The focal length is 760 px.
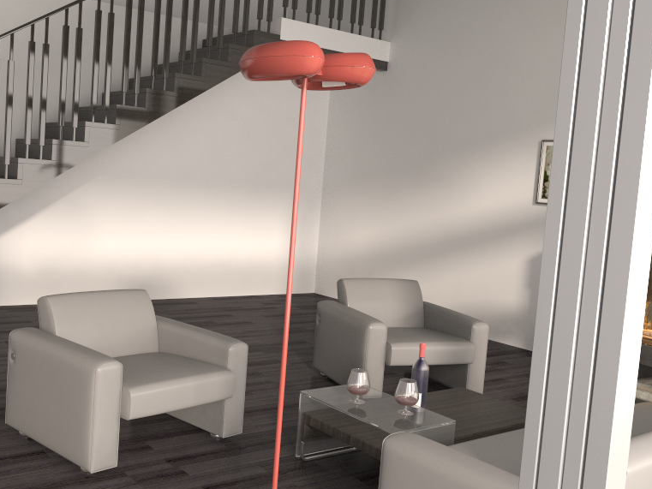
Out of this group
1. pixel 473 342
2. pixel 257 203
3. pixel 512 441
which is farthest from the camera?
pixel 257 203

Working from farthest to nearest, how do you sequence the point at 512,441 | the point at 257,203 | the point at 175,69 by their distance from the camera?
1. the point at 257,203
2. the point at 175,69
3. the point at 512,441

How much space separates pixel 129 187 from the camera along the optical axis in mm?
7787

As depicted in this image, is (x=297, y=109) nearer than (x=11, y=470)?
No

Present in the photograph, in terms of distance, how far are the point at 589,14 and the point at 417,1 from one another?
7.37 m

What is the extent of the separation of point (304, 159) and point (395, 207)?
55.8 inches

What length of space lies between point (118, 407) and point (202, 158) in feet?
16.9

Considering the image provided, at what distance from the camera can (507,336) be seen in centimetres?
726

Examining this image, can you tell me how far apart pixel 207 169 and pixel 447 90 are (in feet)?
8.89

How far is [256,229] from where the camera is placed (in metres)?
8.85

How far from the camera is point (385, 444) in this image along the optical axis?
2711mm

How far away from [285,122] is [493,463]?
21.6 ft

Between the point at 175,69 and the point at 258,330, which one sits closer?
the point at 258,330

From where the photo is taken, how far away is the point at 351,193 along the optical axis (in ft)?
29.5

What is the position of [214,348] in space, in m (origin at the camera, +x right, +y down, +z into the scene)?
(-0.59, 0.55, 4.01)

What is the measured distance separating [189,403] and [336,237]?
5642 millimetres

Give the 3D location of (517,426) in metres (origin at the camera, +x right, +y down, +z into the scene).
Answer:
(0.99, 0.94, 3.96)

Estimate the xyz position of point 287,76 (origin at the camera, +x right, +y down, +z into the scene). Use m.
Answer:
(-0.11, -0.49, 2.21)

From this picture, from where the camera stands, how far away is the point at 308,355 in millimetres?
6124

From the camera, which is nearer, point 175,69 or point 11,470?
point 11,470

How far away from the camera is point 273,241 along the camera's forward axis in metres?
9.03

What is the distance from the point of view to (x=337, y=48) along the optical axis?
803cm

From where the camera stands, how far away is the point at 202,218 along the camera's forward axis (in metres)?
8.38
